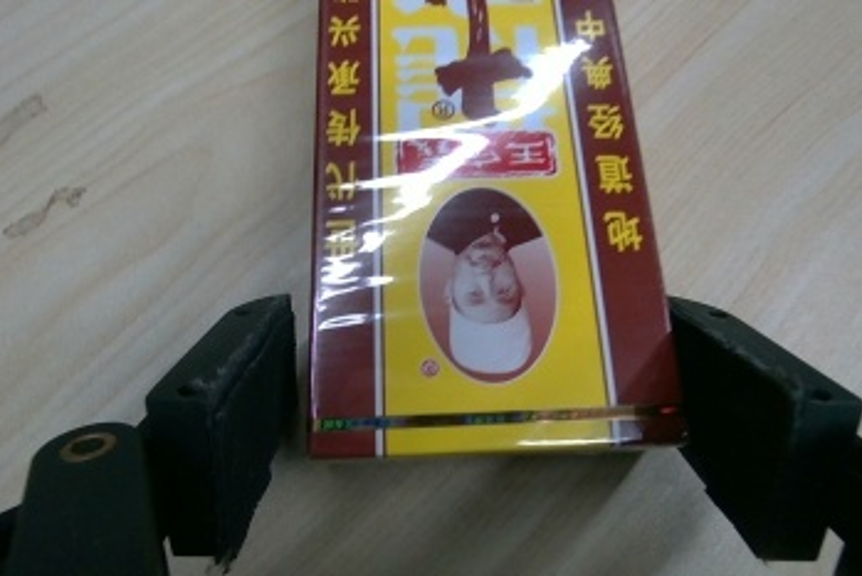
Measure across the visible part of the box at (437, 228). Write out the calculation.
True size ≈ 5.5 cm
Edges: (314, 228), (650, 228)
Size in the image = 650 − 314 = 336 px
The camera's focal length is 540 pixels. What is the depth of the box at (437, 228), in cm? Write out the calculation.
Depth = focal length × true size / size in the image = 540 × 5.5 / 336 = 8.8 cm
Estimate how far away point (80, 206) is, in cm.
12.0
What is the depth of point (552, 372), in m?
0.081
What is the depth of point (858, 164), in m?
0.124
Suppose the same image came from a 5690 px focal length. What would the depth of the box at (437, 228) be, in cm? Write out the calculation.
Depth = focal length × true size / size in the image = 5690 × 5.5 / 336 = 93.1 cm
